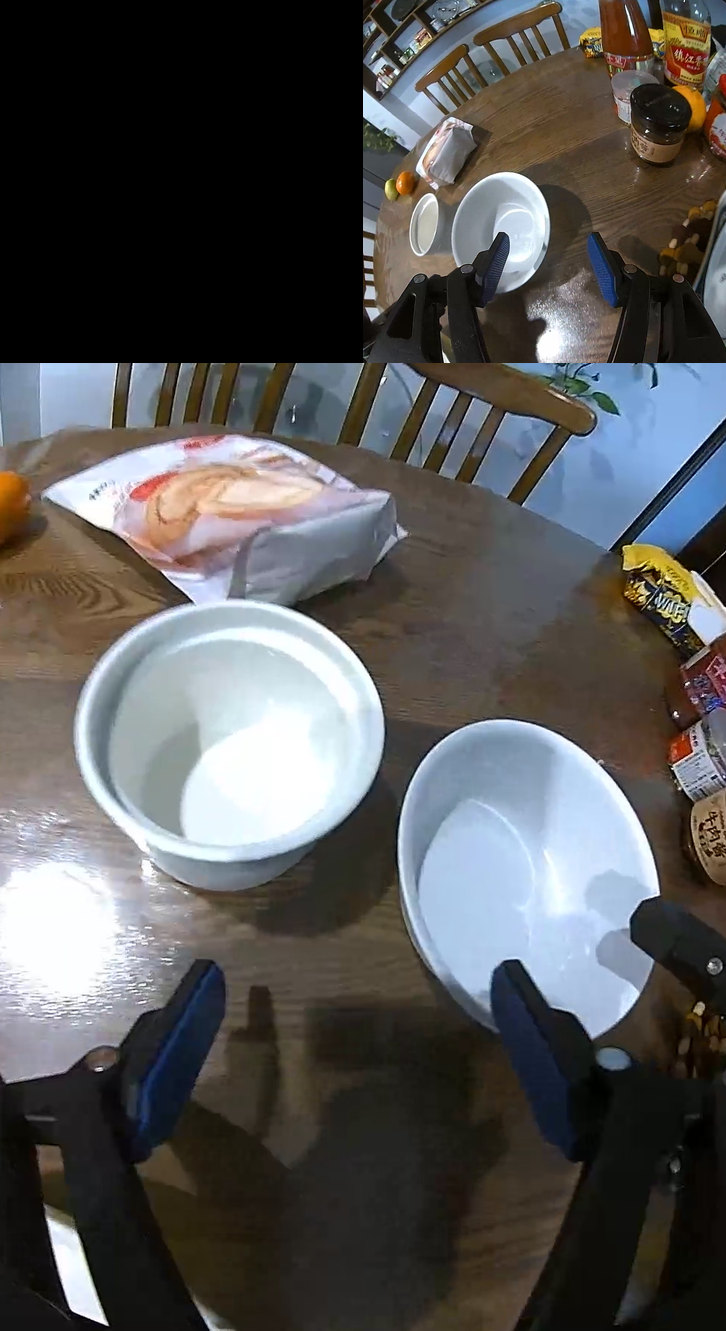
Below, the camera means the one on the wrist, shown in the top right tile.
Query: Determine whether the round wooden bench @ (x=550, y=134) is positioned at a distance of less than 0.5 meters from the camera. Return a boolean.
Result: True
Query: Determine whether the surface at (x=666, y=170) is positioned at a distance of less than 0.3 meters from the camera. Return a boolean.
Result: True
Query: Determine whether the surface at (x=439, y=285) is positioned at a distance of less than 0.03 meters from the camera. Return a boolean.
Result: False
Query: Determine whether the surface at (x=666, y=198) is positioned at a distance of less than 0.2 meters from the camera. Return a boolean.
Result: True
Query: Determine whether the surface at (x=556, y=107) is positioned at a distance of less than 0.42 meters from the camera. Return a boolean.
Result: True
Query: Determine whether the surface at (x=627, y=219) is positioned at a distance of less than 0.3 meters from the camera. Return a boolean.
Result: True
